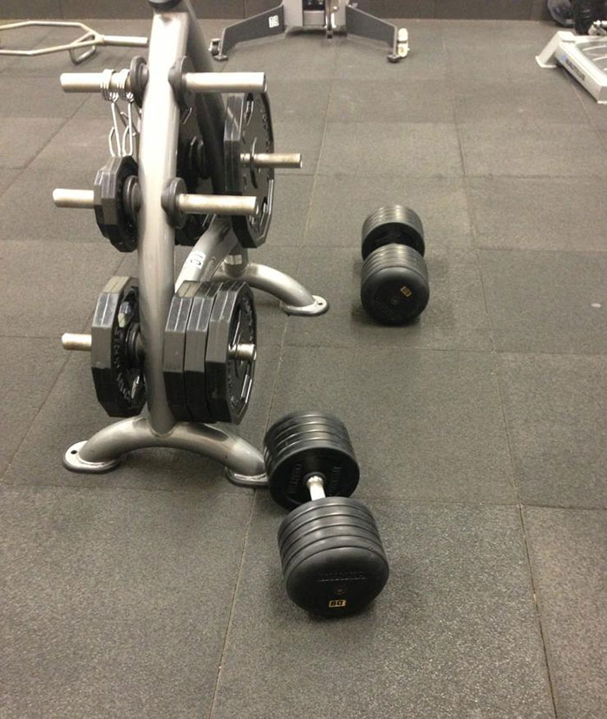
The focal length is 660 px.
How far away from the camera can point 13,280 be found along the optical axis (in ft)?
8.19

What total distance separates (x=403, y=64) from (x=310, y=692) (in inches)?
145

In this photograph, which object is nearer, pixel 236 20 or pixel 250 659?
pixel 250 659

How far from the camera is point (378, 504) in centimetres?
171

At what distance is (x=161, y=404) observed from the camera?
1.66 meters

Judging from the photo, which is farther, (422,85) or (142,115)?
(422,85)

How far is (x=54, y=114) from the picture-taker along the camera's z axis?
3602 mm

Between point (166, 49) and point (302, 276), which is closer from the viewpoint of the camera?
point (166, 49)

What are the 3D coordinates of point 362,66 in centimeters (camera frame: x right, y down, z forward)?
(36, -178, 404)

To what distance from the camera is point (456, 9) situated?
14.9ft

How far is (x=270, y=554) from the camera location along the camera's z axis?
1608 mm

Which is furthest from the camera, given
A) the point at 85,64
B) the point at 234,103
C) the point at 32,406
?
the point at 85,64

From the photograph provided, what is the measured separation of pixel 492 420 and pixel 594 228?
1201mm

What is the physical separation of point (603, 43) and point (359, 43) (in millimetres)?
1456

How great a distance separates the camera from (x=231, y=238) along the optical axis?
77.9 inches

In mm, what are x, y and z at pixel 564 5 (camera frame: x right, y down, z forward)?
(1683, -2285, 4293)

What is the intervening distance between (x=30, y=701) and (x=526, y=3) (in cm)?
478

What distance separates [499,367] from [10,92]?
10.7ft

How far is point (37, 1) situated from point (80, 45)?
1.35 meters

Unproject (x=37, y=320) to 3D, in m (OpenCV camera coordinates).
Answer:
(-0.93, -0.14, 2.32)

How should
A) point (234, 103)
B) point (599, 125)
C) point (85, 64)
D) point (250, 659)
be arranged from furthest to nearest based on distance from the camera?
point (85, 64)
point (599, 125)
point (234, 103)
point (250, 659)

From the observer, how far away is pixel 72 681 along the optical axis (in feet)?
4.57

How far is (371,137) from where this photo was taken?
3344 mm
